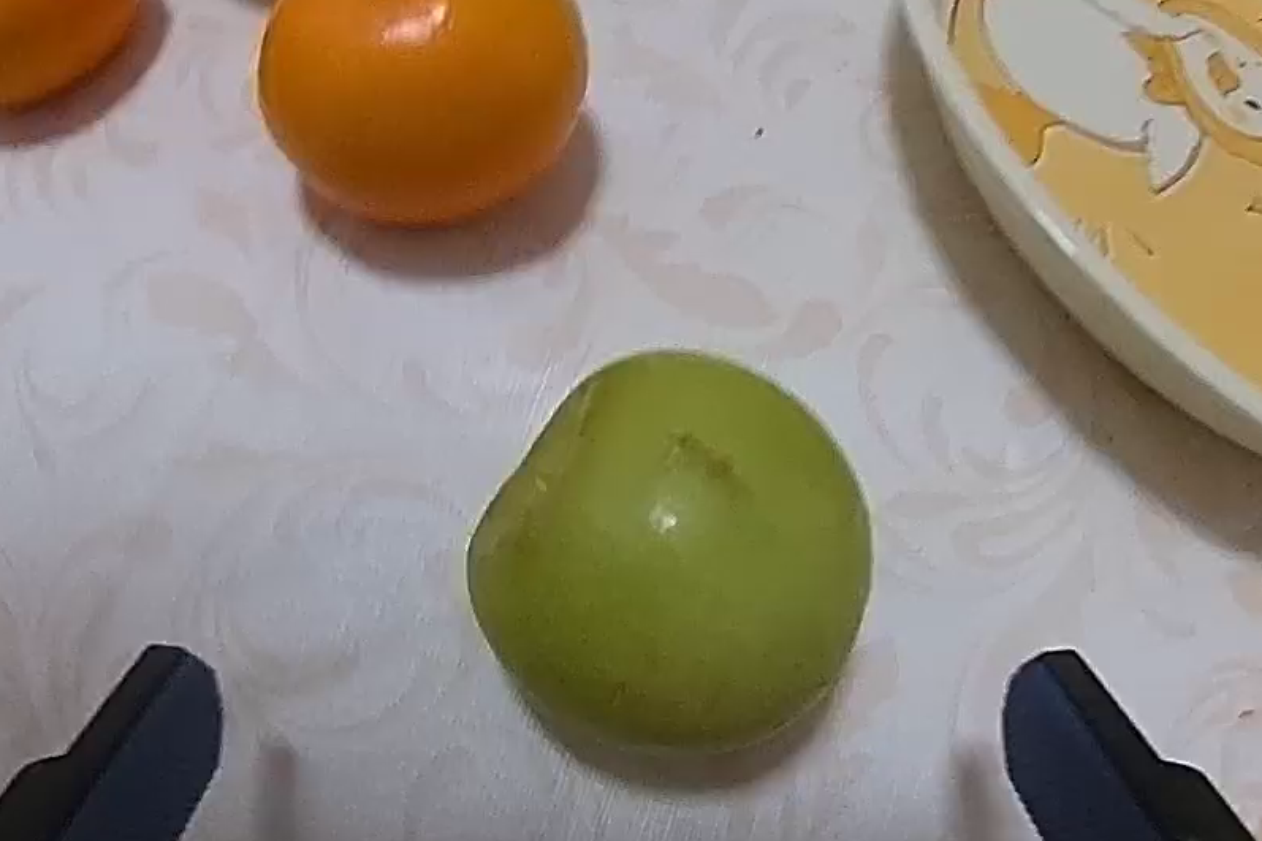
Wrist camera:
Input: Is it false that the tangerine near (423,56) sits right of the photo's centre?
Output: Yes.
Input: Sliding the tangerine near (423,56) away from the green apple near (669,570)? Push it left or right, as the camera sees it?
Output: Left.
